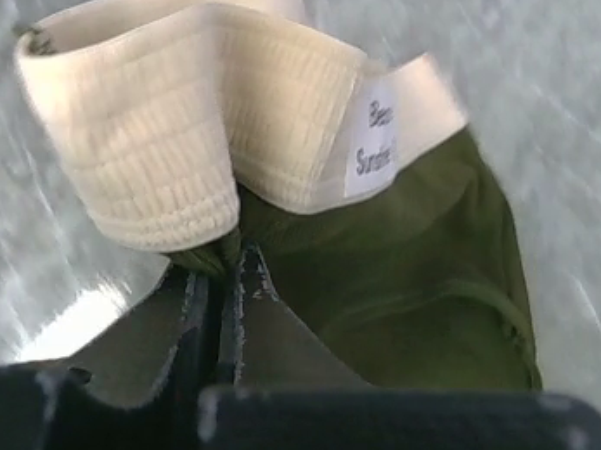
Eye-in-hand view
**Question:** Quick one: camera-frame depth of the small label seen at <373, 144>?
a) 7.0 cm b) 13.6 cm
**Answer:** b) 13.6 cm

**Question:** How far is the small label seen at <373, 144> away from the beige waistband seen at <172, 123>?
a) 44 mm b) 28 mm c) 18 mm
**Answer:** a) 44 mm

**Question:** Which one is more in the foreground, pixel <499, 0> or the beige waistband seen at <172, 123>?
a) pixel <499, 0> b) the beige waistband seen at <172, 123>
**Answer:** b) the beige waistband seen at <172, 123>

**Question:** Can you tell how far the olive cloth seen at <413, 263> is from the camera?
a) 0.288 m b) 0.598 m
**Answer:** a) 0.288 m

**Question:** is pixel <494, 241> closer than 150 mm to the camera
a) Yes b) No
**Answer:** b) No

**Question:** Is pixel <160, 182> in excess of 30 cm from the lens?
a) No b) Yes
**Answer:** a) No

